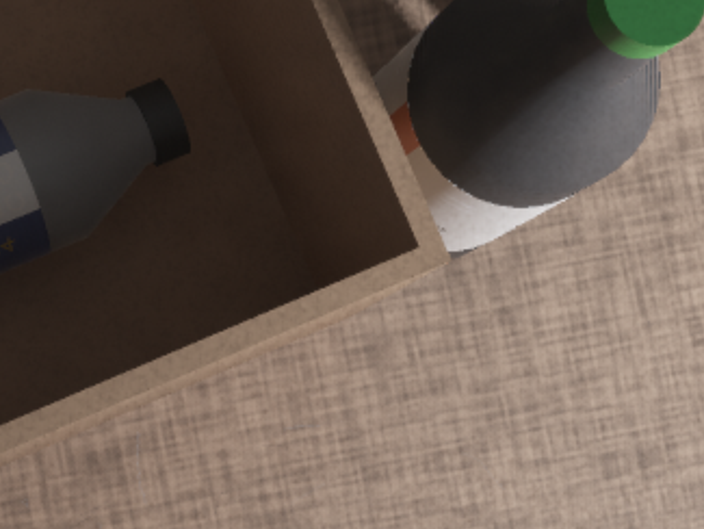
Input: Do you think the bottle seen at 536,83 or pixel 1,421 is closer to the camera? Answer in JSON.
Output: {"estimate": "bottle seen at 536,83"}
Input: Estimate how far the bottle seen at 536,83 lies from pixel 144,523 in the physical scene. (Unit: metres) Answer in JSON.
Output: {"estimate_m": 0.277}
Input: What's the range from the camera to pixel 146,304? (Unit: metres) Answer in JSON.
Output: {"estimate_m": 1.020}
Input: depth from camera for pixel 377,50
(Unit: metres) Answer in JSON.
Output: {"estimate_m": 1.053}
Input: What's the range from the camera to pixel 555,504? (Unit: metres) Answer in JSON.
Output: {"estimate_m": 1.044}
